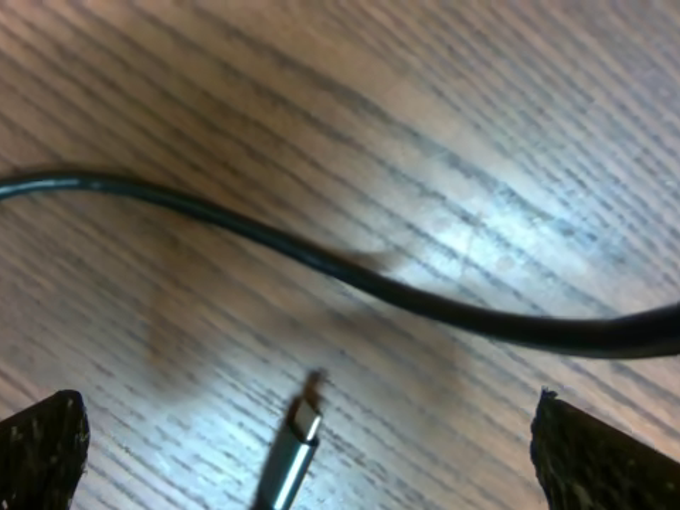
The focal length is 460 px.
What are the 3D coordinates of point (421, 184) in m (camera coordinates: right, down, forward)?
(0.020, -0.017, 0.115)

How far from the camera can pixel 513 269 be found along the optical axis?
0.388ft

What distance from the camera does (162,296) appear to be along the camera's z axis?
0.380 feet

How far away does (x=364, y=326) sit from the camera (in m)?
0.120

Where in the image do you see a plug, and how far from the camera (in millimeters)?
[291, 452], 121 millimeters

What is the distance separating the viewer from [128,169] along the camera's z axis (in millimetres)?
111

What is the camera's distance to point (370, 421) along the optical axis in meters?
0.123

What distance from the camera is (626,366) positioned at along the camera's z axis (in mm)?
124

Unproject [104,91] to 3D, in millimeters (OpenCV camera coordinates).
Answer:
(-57, -40, 108)

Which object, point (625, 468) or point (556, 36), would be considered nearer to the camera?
point (625, 468)

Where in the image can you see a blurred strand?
(329, 269)

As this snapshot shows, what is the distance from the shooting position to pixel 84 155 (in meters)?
0.110

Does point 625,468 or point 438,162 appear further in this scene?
point 438,162

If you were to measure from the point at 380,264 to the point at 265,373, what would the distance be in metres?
0.041

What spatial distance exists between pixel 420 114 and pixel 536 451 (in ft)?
0.261

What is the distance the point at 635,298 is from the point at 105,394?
0.462ft

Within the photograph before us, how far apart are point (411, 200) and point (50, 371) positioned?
0.344ft

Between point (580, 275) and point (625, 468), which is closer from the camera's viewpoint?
point (625, 468)

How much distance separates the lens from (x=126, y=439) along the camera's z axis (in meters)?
0.122
